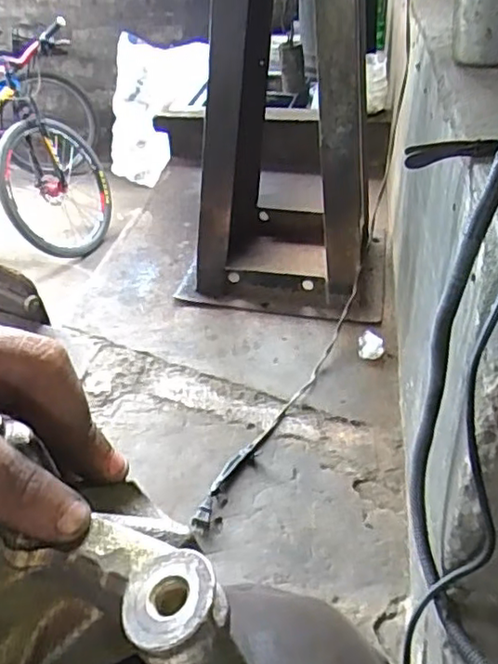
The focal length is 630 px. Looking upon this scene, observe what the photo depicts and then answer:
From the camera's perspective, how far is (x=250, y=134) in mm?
1445

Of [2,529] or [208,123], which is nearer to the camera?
[2,529]

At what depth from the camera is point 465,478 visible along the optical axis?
1.617 feet

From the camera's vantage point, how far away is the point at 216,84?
1.142m

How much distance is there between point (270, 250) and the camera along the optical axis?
1514mm

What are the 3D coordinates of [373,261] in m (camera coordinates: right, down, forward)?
(0.279, -0.160, 1.405)

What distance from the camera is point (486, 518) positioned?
493 millimetres

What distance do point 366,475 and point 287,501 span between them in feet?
0.397

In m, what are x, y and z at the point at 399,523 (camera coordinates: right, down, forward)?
(0.200, 0.253, 0.859)

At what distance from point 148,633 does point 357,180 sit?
106.7 cm

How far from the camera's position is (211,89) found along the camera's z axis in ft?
3.867

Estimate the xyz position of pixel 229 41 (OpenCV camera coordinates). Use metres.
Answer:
(-0.037, -0.542, 1.129)

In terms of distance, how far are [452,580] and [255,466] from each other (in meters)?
0.441

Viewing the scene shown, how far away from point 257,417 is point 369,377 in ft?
0.733

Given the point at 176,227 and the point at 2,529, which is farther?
the point at 176,227

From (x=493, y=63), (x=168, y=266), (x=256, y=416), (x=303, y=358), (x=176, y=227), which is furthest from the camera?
(x=176, y=227)

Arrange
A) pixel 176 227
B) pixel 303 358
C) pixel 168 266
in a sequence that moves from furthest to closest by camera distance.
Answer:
pixel 176 227 > pixel 168 266 > pixel 303 358

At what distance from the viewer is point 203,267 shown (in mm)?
1281

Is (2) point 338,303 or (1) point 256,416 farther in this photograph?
(2) point 338,303

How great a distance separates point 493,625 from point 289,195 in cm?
140.2

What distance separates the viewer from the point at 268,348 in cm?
118.0

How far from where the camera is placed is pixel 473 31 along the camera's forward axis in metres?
0.806
